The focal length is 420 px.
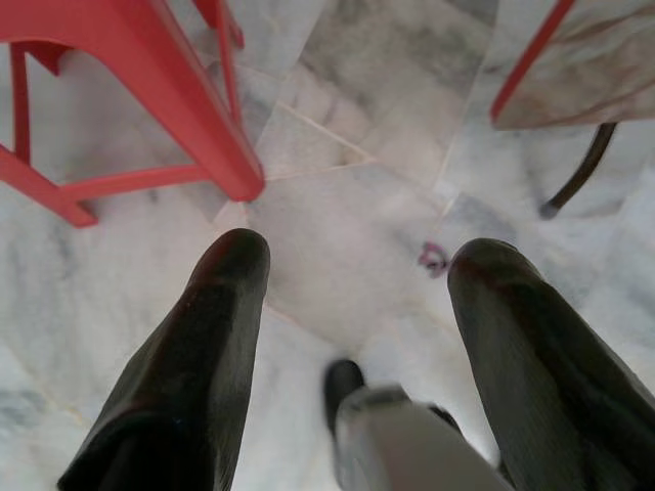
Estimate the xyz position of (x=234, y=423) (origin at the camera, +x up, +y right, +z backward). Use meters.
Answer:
(-0.032, -0.016, -0.073)

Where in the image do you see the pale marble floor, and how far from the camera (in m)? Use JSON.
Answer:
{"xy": [338, 246], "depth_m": 0.699}

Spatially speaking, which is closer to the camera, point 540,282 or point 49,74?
point 540,282

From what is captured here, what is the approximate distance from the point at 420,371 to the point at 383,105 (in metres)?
0.462

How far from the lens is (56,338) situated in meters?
0.679

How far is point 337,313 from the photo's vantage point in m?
0.678

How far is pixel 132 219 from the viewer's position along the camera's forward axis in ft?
2.337

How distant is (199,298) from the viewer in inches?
2.77

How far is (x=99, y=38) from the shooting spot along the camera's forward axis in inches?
13.31

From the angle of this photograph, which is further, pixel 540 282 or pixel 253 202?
pixel 253 202

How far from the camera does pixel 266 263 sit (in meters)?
0.105

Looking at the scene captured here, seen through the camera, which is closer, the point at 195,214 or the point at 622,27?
the point at 622,27

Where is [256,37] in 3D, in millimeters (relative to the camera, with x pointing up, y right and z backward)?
(389, -135, -778)

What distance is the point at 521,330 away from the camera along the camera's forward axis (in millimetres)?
69

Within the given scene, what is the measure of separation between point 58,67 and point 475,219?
823mm

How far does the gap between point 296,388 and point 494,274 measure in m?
0.621

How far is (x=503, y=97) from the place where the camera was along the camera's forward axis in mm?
432

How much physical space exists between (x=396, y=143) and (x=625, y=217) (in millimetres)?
413
